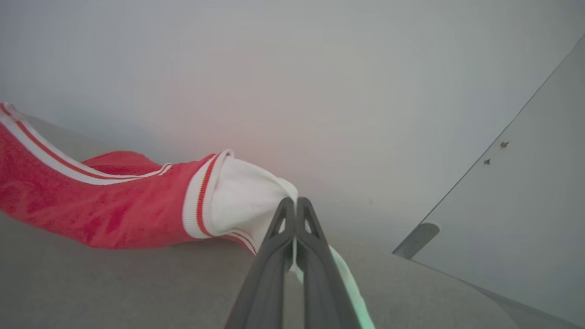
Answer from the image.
**Depth to point (245, 71), please. Answer in centimeters.**
35.9 cm

**Which is more close to camera, point (402, 123) or point (93, 266)?**
Point (93, 266)

**Range to point (356, 116) in centimeters?**
35.8 cm

**please estimate depth for point (530, 75)
Answer in centimeters.**
26.3 cm

**How far is point (271, 87) from me, looking through this camera in centimeters?**
36.5 cm

**What's the range from the camera to point (418, 114) in centimeters?**
32.9 cm

